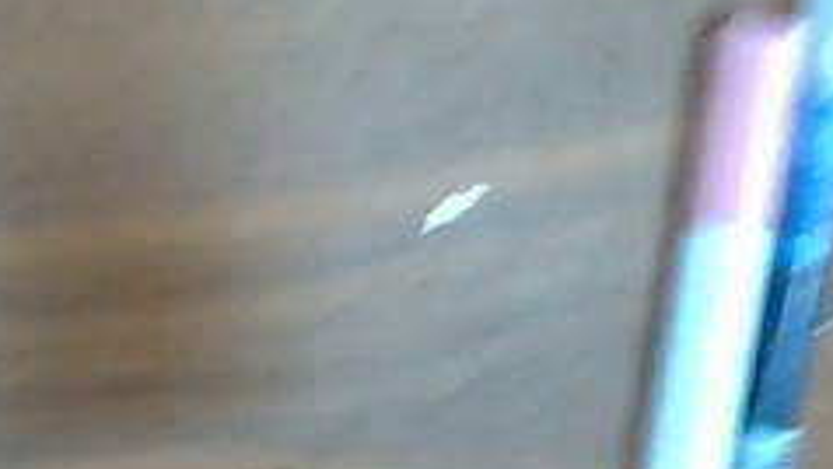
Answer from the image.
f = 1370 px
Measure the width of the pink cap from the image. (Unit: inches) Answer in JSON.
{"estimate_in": 0.5}
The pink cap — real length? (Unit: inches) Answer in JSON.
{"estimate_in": 1.2}
